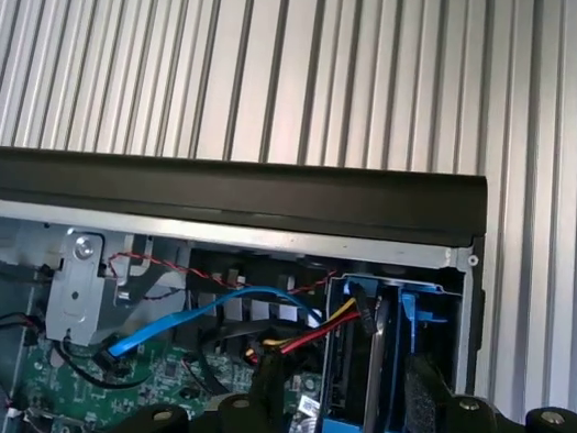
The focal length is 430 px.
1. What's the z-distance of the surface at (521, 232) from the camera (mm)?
350 millimeters
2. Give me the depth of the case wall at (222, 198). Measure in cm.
24.3 centimeters
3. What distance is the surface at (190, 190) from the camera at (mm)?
250 millimeters
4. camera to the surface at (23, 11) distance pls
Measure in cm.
55.2 centimeters
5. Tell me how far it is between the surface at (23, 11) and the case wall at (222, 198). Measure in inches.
19.6 inches
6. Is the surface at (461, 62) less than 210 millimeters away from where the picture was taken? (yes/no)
no
